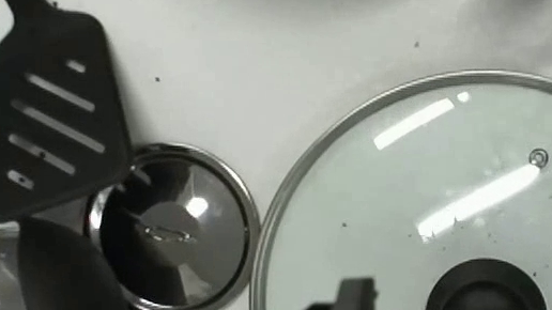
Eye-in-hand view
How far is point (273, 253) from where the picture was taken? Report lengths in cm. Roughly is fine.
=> 44 centimetres
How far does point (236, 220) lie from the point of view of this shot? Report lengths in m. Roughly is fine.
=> 0.45 metres
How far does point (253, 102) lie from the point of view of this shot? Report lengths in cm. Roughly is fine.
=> 45 centimetres
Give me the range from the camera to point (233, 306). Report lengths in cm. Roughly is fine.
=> 46 centimetres
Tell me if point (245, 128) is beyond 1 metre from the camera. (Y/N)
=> N
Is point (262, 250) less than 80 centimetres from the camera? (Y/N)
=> Y
